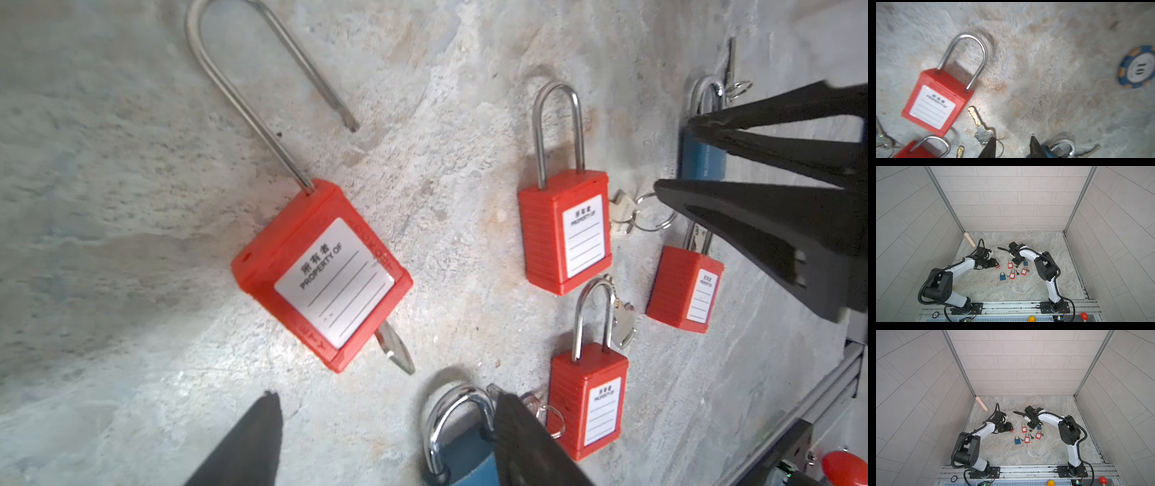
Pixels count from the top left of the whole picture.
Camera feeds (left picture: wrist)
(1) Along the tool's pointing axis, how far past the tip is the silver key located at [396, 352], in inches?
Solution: approx. 2.1 inches
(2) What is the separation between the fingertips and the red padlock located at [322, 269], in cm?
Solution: approx. 4.2 centimeters
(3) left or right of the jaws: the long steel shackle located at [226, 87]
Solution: left
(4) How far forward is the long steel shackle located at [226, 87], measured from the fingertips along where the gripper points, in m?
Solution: approx. 0.055 meters
